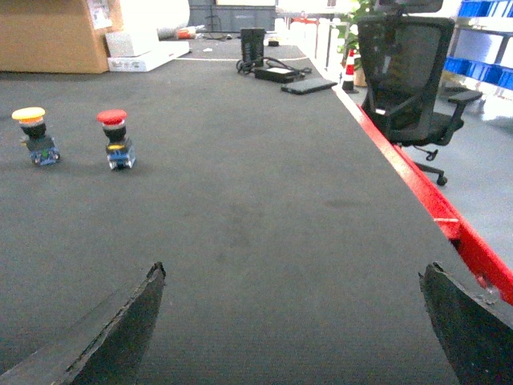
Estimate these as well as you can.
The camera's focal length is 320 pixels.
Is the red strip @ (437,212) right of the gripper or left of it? right
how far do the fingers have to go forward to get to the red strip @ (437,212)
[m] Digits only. 0.265
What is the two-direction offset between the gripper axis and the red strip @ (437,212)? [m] 0.205 right; 0.145 down
